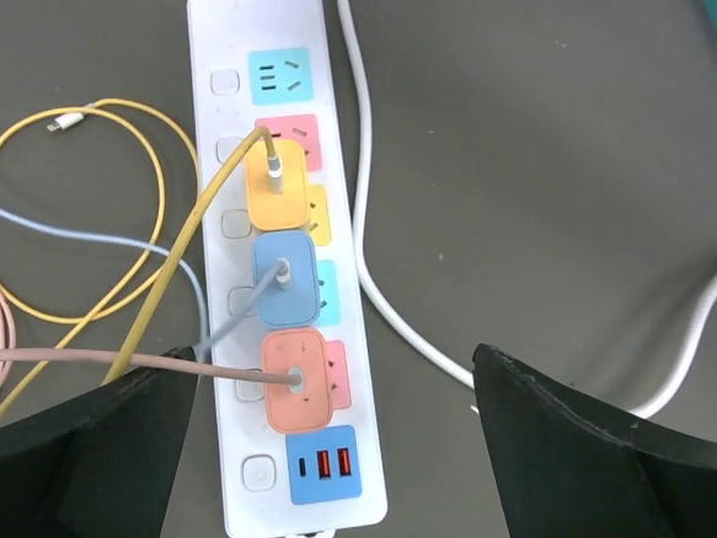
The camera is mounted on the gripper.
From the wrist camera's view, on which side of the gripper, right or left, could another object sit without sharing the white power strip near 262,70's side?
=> right
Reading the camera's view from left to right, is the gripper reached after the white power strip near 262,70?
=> yes
